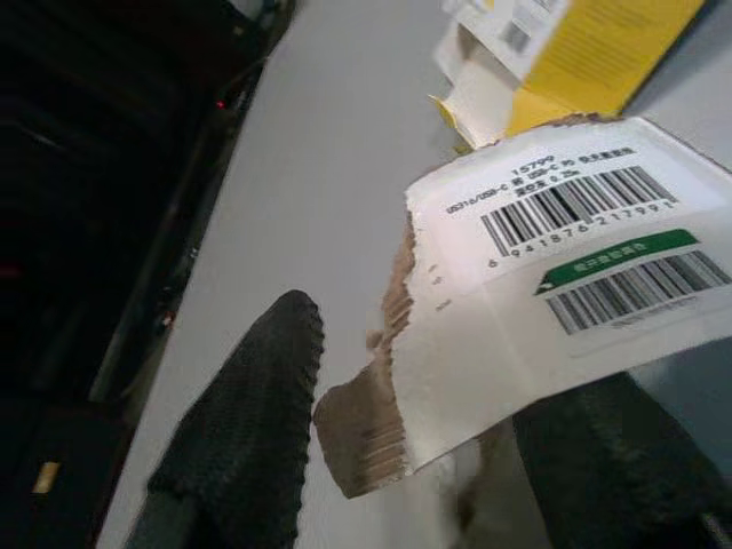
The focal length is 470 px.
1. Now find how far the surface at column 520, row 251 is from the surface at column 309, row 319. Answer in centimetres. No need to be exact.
4 centimetres.
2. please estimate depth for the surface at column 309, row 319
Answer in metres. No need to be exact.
0.10 metres.
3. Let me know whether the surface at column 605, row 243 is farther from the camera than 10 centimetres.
No.
